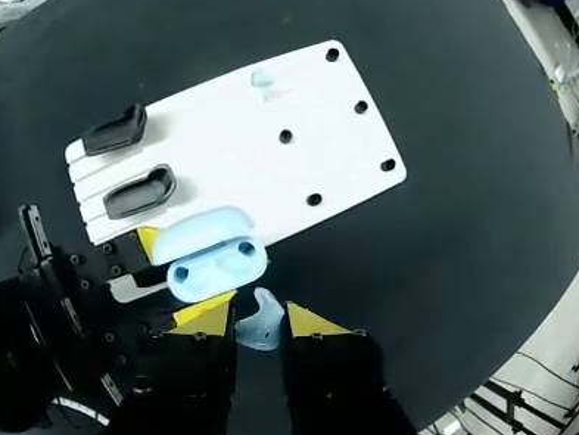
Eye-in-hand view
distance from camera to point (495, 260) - 31.7 centimeters
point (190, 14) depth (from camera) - 26.8 centimeters
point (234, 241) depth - 14.4 centimeters
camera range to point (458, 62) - 31.6 centimeters
